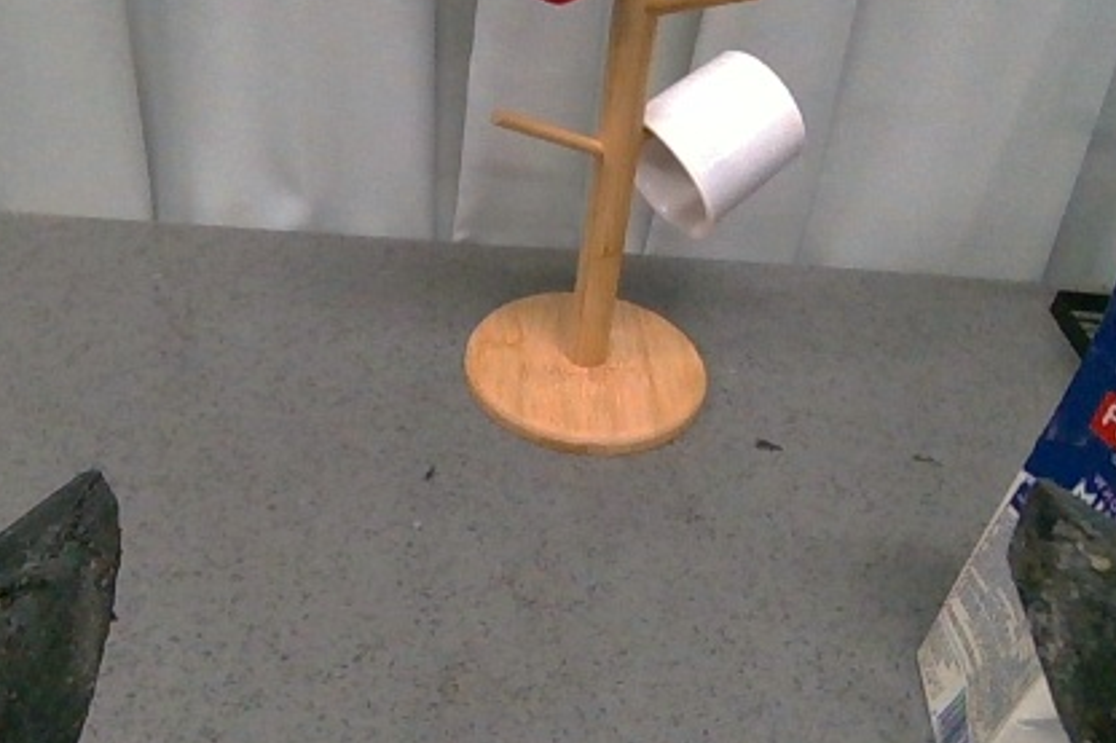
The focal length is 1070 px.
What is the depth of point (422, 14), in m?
0.62
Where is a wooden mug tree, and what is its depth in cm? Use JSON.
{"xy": [575, 368], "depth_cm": 57.0}
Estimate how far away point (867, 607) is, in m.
0.46
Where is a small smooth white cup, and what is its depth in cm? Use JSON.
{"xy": [722, 127], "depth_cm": 49.8}
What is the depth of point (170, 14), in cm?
64.2
